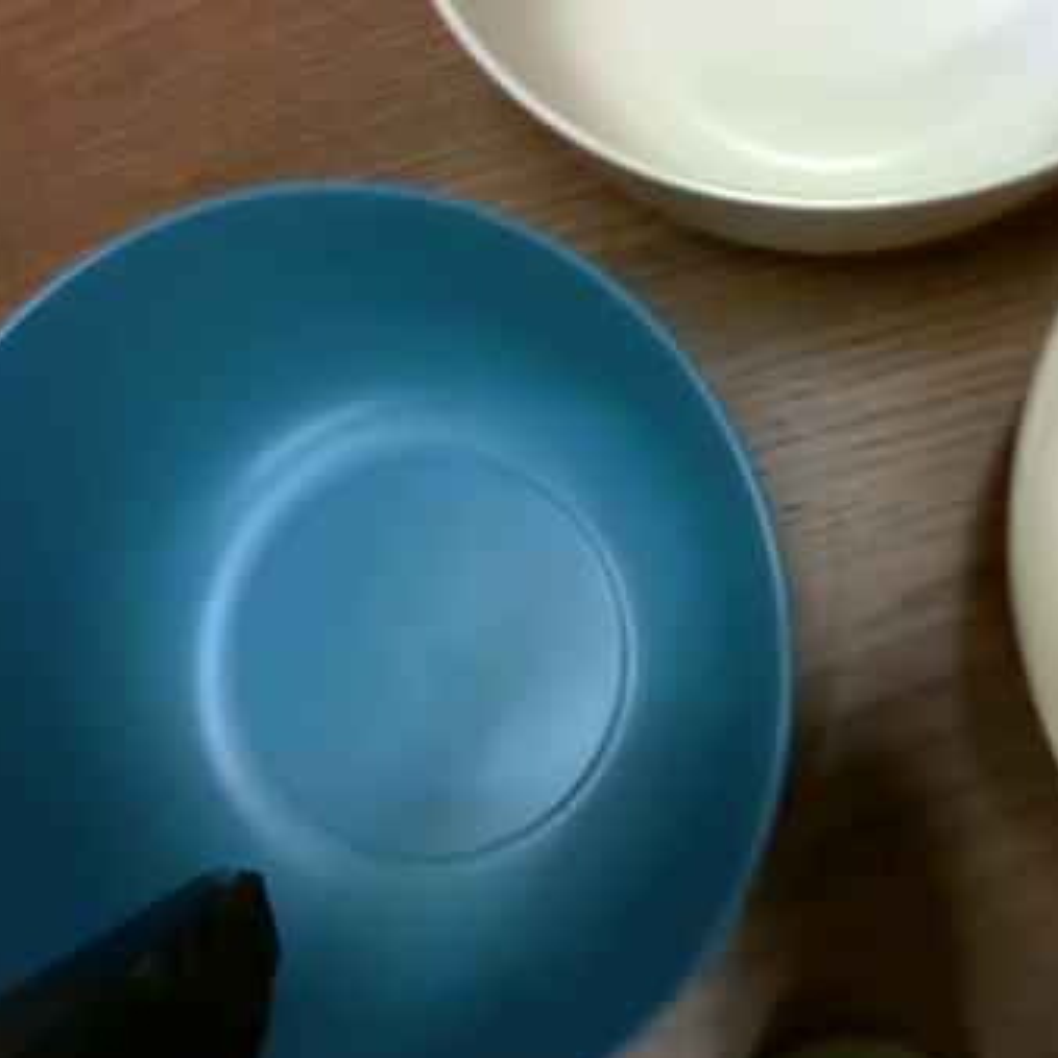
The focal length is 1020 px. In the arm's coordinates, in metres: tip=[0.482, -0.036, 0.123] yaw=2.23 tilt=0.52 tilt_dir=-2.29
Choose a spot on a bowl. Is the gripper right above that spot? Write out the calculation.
Bowl: pixel (323, 624)
Going straight down, the gripper lands at: (720, 796)
Offset right in the image ≈ -0.096 m
Offset up in the image ≈ 0.030 m
Image right, in the arm's axes = (cos(yaw), sin(yaw)) = (cos(2.23), sin(2.23)) = (-0.612, 0.790)
Image up, in the arm's axes = (-sin(yaw), cos(yaw)) = (-0.790, -0.612)
Move = offset right × image right + offset up × image up = -0.096 × (-0.612, 0.790) + 0.030 × (-0.790, -0.612) = (0.035, -0.094) m
Goal = tip + move = (0.482, -0.036) + (0.035, -0.094) = (0.517, -0.130) m
Distance to move = √(0.035² + (-0.094)²) = 0.100 m
Lined up (within 0.02 m)? 0.100 ≥ 0.02, so no
